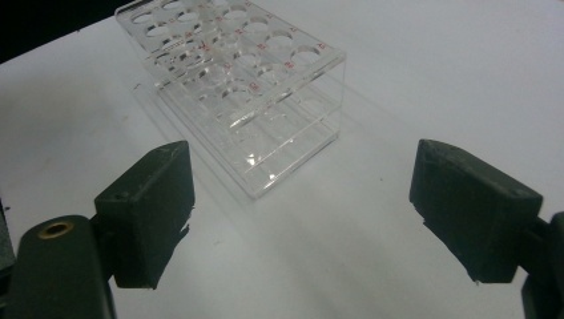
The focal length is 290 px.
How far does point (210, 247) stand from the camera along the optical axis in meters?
0.17

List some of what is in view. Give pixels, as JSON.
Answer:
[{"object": "acrylic rack", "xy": [253, 85]}]

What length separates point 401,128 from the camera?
0.21 meters

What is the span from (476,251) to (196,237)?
0.491 ft

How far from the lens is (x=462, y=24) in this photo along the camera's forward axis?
27.8 centimetres

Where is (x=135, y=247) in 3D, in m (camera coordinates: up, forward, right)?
(-0.021, 0.068, -0.035)

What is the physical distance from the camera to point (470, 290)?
0.15m

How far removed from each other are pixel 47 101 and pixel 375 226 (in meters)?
0.30

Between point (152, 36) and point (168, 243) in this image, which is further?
point (152, 36)

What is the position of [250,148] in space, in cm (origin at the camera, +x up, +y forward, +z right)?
(0.8, 21.2, -2.3)

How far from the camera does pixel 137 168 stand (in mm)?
80

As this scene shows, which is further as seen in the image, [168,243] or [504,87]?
[504,87]

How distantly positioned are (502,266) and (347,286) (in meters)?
0.10

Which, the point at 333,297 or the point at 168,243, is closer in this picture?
the point at 168,243

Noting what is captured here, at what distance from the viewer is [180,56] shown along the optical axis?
17.6cm

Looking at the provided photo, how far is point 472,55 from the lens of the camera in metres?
0.25

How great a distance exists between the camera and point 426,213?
0.301 feet
